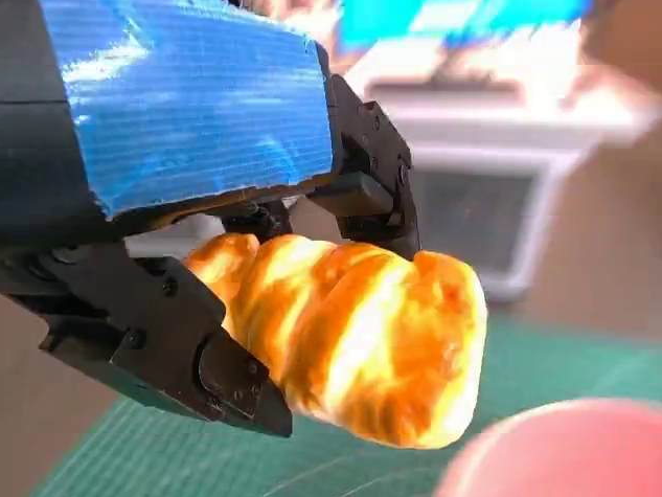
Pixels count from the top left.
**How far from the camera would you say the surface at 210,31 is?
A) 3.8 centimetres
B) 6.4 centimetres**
B) 6.4 centimetres

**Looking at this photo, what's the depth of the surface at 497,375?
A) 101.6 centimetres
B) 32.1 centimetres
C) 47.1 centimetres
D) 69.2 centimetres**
B) 32.1 centimetres

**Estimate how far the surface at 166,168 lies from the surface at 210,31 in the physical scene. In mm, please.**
23 millimetres

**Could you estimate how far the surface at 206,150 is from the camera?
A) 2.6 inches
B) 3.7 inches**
A) 2.6 inches

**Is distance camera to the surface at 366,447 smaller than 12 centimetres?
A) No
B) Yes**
A) No

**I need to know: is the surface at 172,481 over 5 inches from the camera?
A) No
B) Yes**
B) Yes

